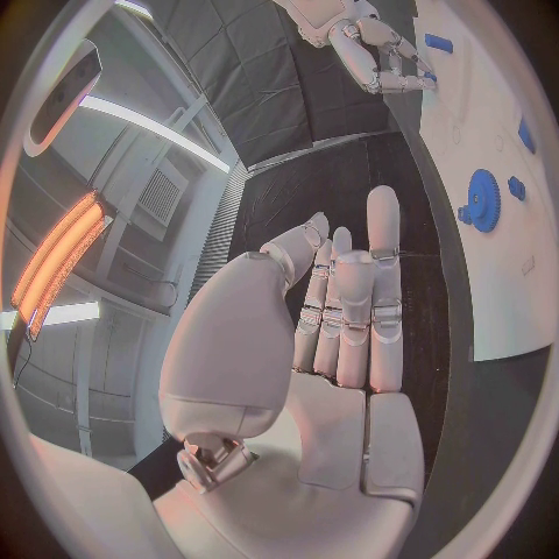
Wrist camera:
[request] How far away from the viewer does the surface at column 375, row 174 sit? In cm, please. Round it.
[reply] About 78 cm from the camera.
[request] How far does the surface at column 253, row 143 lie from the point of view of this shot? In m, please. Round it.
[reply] About 1.18 m from the camera.
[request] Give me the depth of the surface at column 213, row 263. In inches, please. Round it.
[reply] Maybe 48 in.
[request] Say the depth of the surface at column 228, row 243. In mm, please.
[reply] Looks like 1203 mm.
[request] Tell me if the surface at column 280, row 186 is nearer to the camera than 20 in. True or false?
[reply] False
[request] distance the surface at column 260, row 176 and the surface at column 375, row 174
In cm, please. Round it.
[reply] They're about 98 cm apart.
